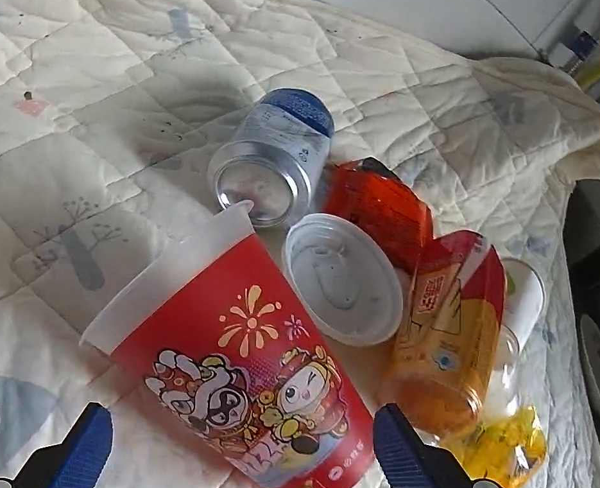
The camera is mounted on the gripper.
Could you estimate how far the surface at (287, 472) is from the camera in meters? Return JSON.
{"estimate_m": 0.129}

For this image, determine the depth of the red cup at (239, 364). Use meters. Return JSON.
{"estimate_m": 0.124}

Need the camera-distance difference: the surface at (559, 371) minus the surface at (320, 103). Use meters. Return JSON.
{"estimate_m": 0.109}

How far back from the surface at (139, 457) is the surface at (361, 329) along the optical axis in meters? Return JSON.
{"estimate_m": 0.107}

